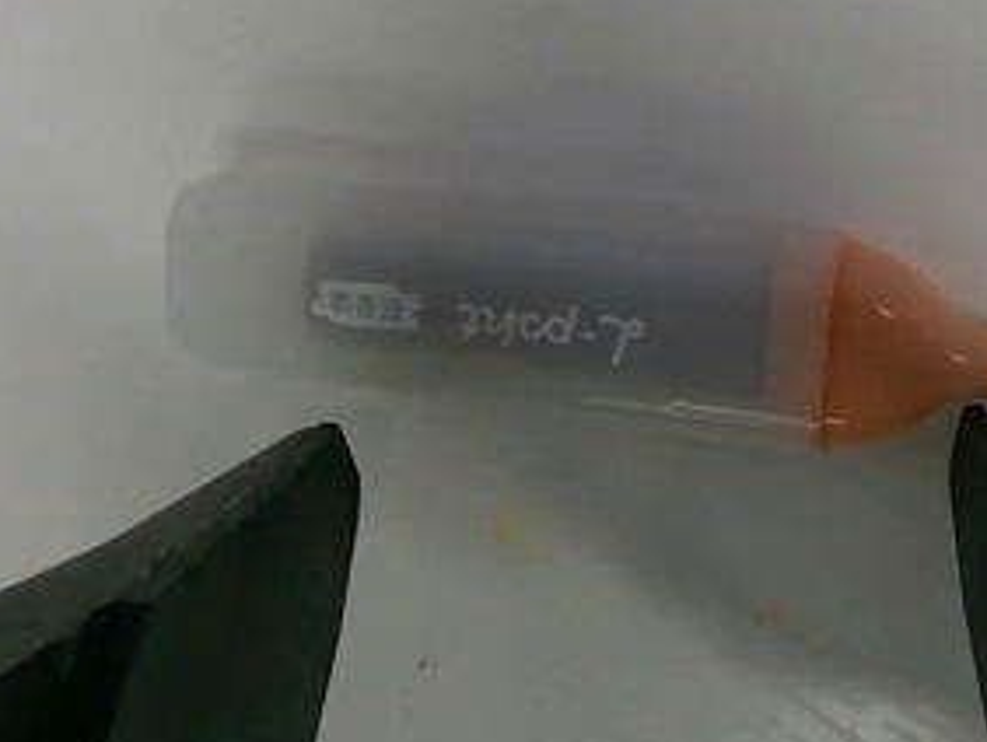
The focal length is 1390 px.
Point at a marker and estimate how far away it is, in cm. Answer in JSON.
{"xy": [712, 323], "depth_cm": 15.2}
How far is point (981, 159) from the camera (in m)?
0.142
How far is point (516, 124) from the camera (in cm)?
15.4
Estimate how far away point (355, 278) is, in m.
0.162
